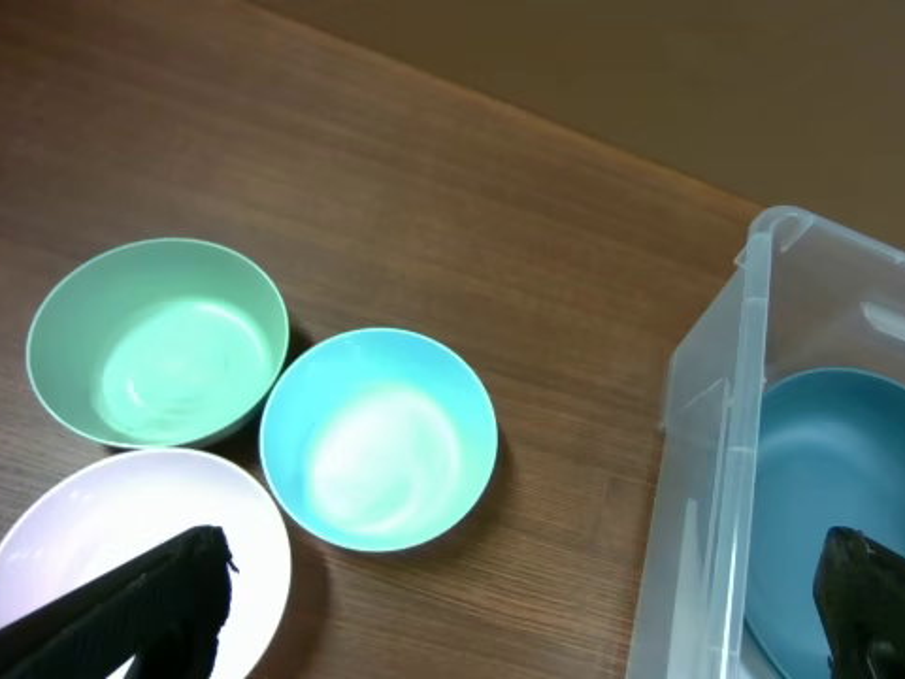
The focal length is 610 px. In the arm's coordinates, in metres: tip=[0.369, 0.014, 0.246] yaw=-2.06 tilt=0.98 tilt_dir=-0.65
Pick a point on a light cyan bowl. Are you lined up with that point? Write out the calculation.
Light cyan bowl: pixel (381, 438)
Spot straight below the gripper: (405, 638)
Error right in the picture ≈ -0.025 m
Error up in the picture ≈ 0.106 m
Picture right, in the arm's axes = (cos(yaw), sin(yaw)) = (cos(-2.06), sin(-2.06)) = (-0.470, -0.883)
Picture up, in the arm's axes = (-sin(yaw), cos(yaw)) = (0.883, -0.470)
Move = error right × picture right + error up × picture up = -0.025 × (-0.470, -0.883) + 0.106 × (0.883, -0.470) = (0.105, -0.028) m
New position = tip + move = (0.369, 0.014) + (0.105, -0.028) = (0.474, -0.014) m
Distance to move = √(0.105² + (-0.028)²) = 0.109 m
Lined up (within 0.02 m)? 0.109 ≥ 0.02, so no
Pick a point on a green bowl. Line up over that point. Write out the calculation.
Green bowl: pixel (159, 340)
Spot straight below the gripper: (405, 638)
Error right in the picture ≈ -0.159 m
Error up in the picture ≈ 0.153 m
Picture right, in the arm's axes = (cos(yaw), sin(yaw)) = (cos(-2.06), sin(-2.06)) = (-0.470, -0.883)
Picture up, in the arm's axes = (-sin(yaw), cos(yaw)) = (0.883, -0.470)
Move = error right × picture right + error up × picture up = -0.159 × (-0.470, -0.883) + 0.153 × (0.883, -0.470) = (0.210, 0.068) m
New position = tip + move = (0.369, 0.014) + (0.210, 0.068) = (0.579, 0.082) m
Distance to move = √(0.210² + 0.068²) = 0.221 m
Lined up to begin with (within 0.02 m)? 0.221 ≥ 0.02, so no
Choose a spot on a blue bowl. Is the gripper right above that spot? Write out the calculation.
Blue bowl: pixel (885, 510)
Spot straight below the gripper: (405, 638)
Error right in the picture ≈ 0.296 m
Error up in the picture ≈ 0.080 m
Picture right, in the arm's axes = (cos(yaw), sin(yaw)) = (cos(-2.06), sin(-2.06)) = (-0.470, -0.883)
Picture up, in the arm's axes = (-sin(yaw), cos(yaw)) = (0.883, -0.470)
Move = error right × picture right + error up × picture up = 0.296 × (-0.470, -0.883) + 0.080 × (0.883, -0.470) = (-0.068, -0.299) m
New position = tip + move = (0.369, 0.014) + (-0.068, -0.299) = (0.301, -0.285) m
Distance to move = √((-0.068)² + (-0.299)²) = 0.307 m
Lined up (within 0.02 m)? 0.307 ≥ 0.02, so no
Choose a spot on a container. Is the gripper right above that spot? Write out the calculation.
Container: pixel (715, 378)
Spot straight below the gripper: (405, 638)
Error right in the picture ≈ 0.144 m
Error up in the picture ≈ 0.124 m
Picture right, in the arm's axes = (cos(yaw), sin(yaw)) = (cos(-2.06), sin(-2.06)) = (-0.470, -0.883)
Picture up, in the arm's axes = (-sin(yaw), cos(yaw)) = (0.883, -0.470)
Move = error right × picture right + error up × picture up = 0.144 × (-0.470, -0.883) + 0.124 × (0.883, -0.470) = (0.042, -0.185) m
New position = tip + move = (0.369, 0.014) + (0.042, -0.185) = (0.411, -0.171) m
Distance to move = √(0.042² + (-0.185)²) = 0.190 m
Lined up (within 0.02 m)? 0.190 ≥ 0.02, so no
